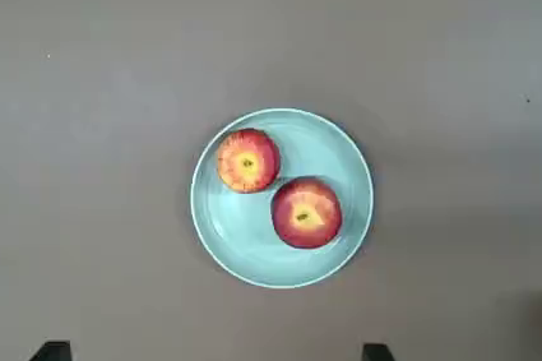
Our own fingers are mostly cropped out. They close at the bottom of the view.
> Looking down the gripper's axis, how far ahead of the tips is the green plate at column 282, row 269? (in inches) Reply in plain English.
Looks like 15.6 inches.
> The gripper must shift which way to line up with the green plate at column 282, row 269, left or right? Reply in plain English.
The green plate at column 282, row 269? right.
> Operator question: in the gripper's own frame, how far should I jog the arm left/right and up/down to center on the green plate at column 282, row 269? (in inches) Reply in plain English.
Move 1.7 inches to the right and 3.5 inches down.
